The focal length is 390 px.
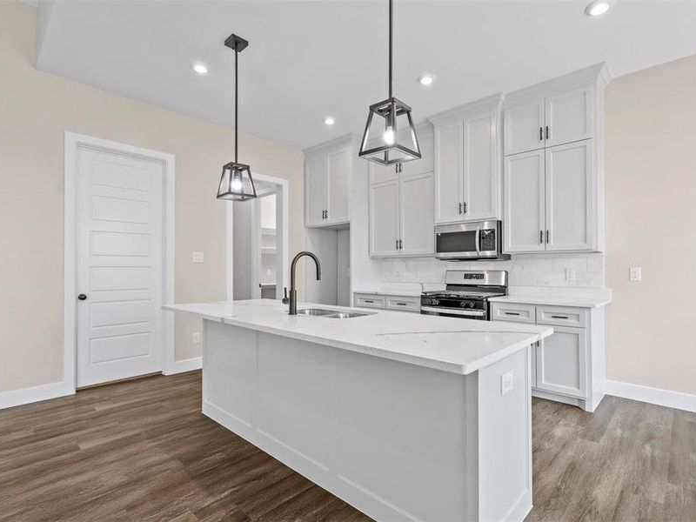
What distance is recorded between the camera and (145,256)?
4043 mm

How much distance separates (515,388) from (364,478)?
2.66ft

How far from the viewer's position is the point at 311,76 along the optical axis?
341 centimetres

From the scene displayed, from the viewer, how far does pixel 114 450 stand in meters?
2.46

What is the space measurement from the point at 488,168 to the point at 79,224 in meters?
3.91

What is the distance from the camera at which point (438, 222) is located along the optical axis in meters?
4.18

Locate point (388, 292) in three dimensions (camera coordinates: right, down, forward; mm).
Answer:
(474, 369, 4480)

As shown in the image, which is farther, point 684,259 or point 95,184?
point 95,184

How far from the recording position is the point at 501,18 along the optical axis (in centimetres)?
255

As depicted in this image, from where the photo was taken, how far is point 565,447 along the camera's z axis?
2391mm

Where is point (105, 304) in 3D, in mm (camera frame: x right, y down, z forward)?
(-2331, 415, 3792)

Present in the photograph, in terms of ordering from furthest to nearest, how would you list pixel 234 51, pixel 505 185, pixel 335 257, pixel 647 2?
1. pixel 335 257
2. pixel 505 185
3. pixel 234 51
4. pixel 647 2

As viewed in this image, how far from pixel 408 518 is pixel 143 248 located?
3.58 meters

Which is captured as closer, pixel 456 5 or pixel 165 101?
pixel 456 5

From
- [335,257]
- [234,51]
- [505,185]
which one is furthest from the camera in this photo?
[335,257]

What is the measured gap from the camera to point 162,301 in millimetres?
4156

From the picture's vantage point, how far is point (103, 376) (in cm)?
378

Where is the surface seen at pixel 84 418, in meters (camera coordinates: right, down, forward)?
(-1.99, 1.19, 2.98)

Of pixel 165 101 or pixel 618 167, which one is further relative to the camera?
pixel 165 101

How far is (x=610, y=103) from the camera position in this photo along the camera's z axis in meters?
3.38

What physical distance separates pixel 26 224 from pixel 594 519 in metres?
4.35

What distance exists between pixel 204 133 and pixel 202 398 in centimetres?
291

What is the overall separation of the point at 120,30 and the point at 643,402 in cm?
499
